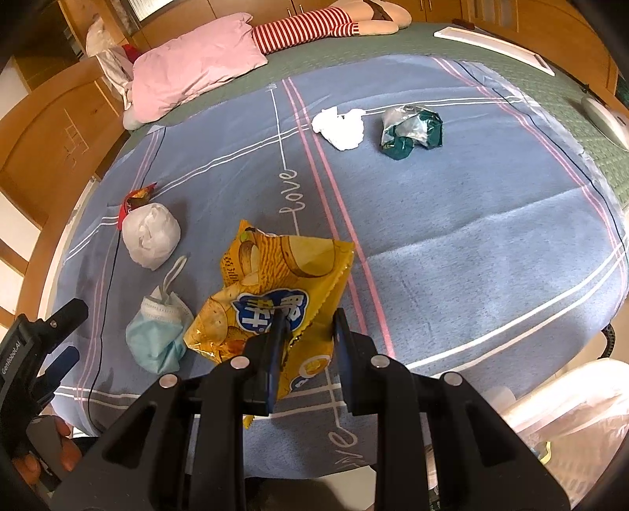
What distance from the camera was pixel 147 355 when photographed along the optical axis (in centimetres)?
14.5

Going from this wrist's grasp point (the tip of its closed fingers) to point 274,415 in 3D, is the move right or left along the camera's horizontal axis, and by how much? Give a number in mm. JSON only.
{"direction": "left", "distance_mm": 27}

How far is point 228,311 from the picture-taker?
0.372 feet

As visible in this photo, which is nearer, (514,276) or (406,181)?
(514,276)

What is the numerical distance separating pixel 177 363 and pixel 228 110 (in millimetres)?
475

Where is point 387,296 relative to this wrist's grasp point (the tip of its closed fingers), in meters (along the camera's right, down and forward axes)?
(0.053, -0.007, 0.035)

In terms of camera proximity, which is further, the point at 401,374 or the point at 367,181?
the point at 367,181

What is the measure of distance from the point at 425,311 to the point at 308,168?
0.613ft

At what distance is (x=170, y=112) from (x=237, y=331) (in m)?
0.84

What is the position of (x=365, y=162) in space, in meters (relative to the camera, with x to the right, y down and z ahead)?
(0.056, -0.097, 0.236)

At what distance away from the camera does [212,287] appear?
206 mm

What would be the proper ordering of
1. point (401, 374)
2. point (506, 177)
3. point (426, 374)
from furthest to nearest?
1. point (506, 177)
2. point (426, 374)
3. point (401, 374)

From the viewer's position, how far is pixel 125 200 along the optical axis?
0.27m

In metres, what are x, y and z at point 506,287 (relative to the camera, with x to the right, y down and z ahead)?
(0.149, 0.024, 0.140)

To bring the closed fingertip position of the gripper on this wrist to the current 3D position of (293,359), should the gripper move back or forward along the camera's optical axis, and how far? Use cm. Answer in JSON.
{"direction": "back", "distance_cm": 2.1}

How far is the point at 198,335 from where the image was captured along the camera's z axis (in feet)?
0.37

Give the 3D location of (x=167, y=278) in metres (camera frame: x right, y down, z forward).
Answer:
(-0.155, 0.024, 0.226)

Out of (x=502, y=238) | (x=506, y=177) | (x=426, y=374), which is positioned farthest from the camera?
(x=506, y=177)

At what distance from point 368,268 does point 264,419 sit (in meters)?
0.14

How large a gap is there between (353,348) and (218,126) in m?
0.45

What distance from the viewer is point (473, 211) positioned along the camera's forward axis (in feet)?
0.58

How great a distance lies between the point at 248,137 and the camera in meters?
0.33

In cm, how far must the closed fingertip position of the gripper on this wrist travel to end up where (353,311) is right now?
4.6

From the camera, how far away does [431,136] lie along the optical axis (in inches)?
7.95

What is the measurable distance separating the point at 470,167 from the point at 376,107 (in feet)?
0.54

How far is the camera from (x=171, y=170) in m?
0.35
